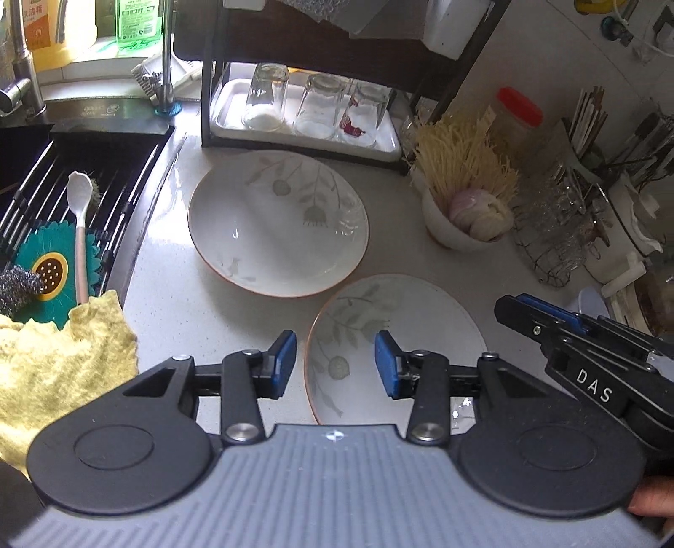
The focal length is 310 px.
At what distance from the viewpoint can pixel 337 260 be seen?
0.321 m

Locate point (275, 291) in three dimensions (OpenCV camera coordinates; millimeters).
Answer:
(-55, 24, 281)

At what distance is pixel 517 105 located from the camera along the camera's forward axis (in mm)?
409

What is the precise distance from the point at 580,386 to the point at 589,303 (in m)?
0.427

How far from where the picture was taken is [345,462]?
0.166ft

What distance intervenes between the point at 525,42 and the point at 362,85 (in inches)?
12.18

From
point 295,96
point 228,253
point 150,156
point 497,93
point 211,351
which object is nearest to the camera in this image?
point 211,351

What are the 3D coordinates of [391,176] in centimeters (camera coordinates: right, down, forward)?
(7.9, -12.8, 44.2)

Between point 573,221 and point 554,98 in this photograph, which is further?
point 554,98

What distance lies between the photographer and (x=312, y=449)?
0.177ft

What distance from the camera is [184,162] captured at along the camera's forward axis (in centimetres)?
35.0

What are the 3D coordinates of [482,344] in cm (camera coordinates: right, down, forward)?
(14.7, 7.9, 28.7)

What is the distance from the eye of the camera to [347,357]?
0.281 meters

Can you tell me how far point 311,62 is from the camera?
1.204 ft

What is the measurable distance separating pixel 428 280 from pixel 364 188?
0.486 feet

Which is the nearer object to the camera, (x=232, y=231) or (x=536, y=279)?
(x=232, y=231)

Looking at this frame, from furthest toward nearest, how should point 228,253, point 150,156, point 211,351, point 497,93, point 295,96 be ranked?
point 497,93 > point 295,96 > point 150,156 > point 228,253 > point 211,351

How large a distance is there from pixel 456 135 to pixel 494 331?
0.245 metres

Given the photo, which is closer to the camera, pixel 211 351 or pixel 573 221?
pixel 211 351

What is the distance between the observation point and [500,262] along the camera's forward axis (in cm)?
42.8

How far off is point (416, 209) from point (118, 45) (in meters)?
0.618

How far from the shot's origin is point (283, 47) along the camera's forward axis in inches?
13.46

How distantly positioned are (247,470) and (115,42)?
729mm
